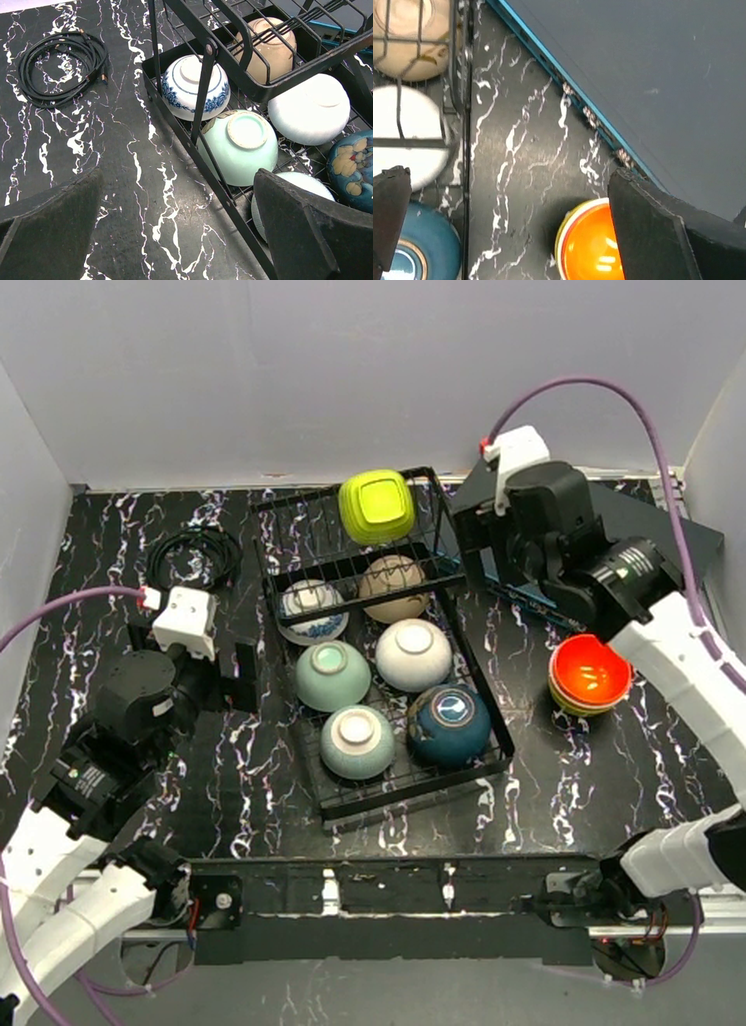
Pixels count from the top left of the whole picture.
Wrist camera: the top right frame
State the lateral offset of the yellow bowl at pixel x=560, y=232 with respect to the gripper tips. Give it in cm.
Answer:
Right by 4.6 cm
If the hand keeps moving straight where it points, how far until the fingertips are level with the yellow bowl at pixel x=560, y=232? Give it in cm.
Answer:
Approximately 8.3 cm
